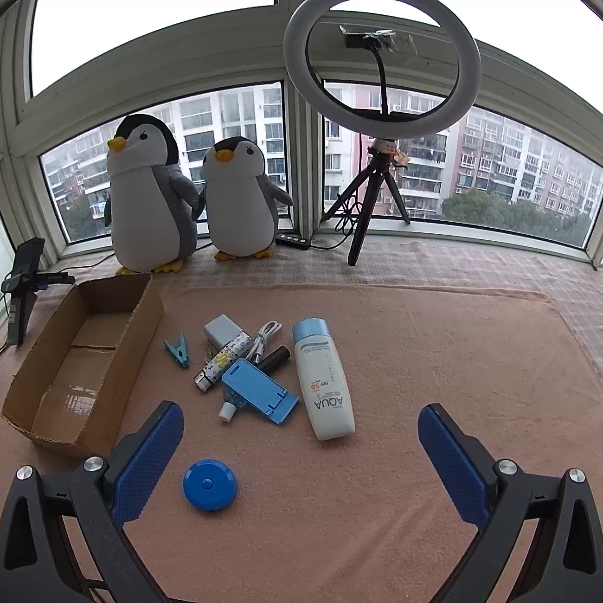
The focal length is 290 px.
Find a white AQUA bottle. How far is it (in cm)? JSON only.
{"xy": [327, 402], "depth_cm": 26.5}
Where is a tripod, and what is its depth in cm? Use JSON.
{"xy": [376, 174], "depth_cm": 41.6}
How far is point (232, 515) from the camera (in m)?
0.21
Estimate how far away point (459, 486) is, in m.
0.07
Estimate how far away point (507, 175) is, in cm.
46.4
